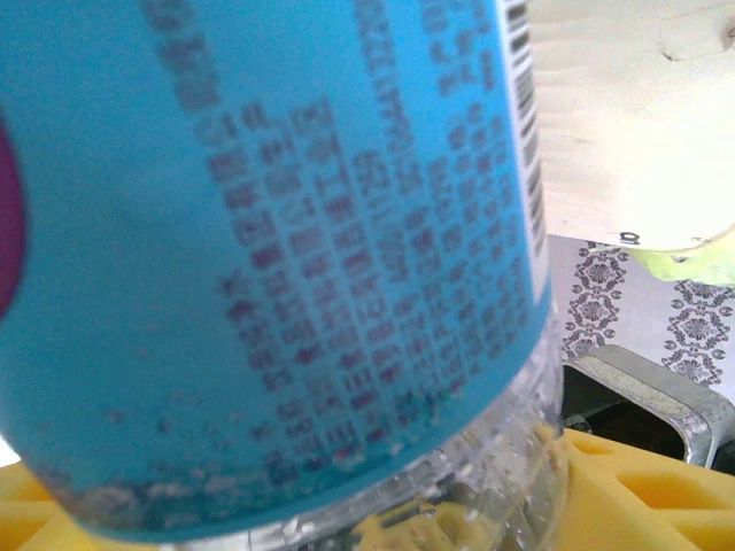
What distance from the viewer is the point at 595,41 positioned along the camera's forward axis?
0.210 m

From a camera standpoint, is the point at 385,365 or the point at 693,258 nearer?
the point at 385,365

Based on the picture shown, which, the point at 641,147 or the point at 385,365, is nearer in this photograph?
the point at 385,365

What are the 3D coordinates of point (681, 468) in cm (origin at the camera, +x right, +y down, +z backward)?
(5.1, 3.0, -7.1)

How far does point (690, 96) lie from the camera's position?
0.197 m

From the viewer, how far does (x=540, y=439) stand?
0.068 metres

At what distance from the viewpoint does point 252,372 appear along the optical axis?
4.5 centimetres

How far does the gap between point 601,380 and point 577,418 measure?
0.049ft

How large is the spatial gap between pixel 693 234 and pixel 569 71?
116mm

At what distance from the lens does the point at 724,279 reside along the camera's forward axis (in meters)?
0.273

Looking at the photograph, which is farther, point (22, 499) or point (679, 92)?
point (679, 92)

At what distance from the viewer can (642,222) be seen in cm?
25.6

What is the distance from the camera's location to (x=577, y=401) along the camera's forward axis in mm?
141

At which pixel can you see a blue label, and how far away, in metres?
(264, 253), 0.043 metres

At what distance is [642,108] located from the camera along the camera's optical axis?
210 mm

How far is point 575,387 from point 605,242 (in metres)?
0.196

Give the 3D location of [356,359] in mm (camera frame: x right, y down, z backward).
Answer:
(0, 9, -49)

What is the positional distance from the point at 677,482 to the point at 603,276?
27.91 inches
